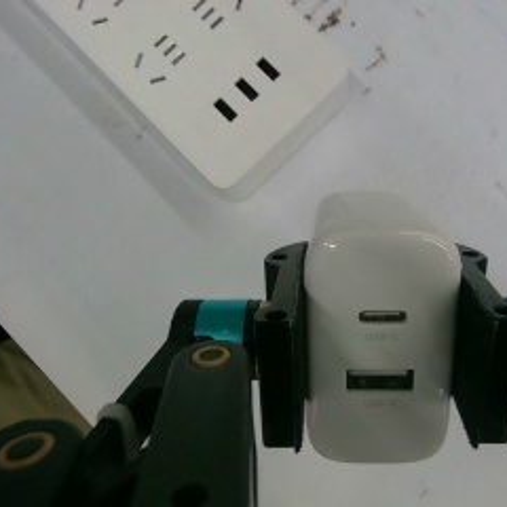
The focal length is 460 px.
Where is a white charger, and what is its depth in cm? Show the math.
Position in the image: (381, 258)
Opposite edges: (309, 327), (453, 327)
Apparent size = 453 - 309 = 144 px
Actual size ≈ 2.7 cm
Distance = focal length · actual size / apparent size = 460 · 2.7 / 144 = 8.6 cm
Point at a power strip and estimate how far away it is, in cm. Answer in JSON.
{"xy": [224, 68], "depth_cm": 21.7}
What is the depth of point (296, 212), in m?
0.239
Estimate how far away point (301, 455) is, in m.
0.230
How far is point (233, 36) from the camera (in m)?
0.218
